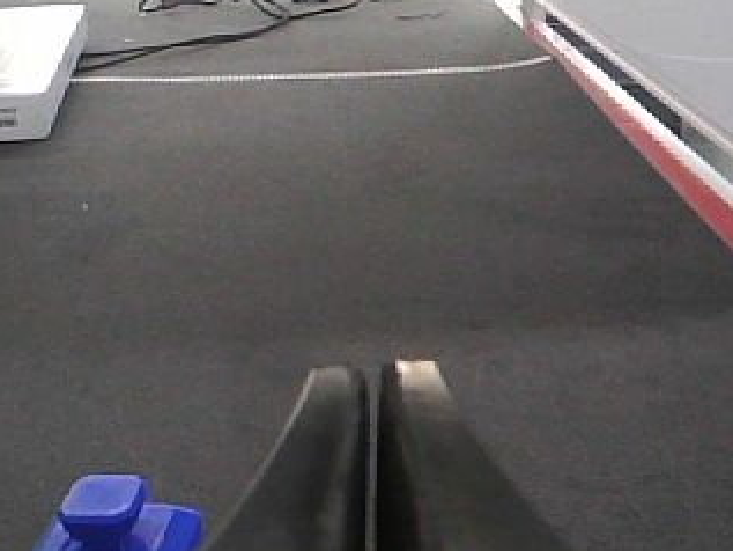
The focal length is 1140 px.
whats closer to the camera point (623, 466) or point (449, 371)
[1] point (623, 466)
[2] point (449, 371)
1

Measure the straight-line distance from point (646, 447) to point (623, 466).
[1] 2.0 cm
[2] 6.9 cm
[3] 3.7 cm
1

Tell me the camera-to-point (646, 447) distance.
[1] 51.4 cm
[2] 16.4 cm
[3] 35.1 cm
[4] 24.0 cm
1

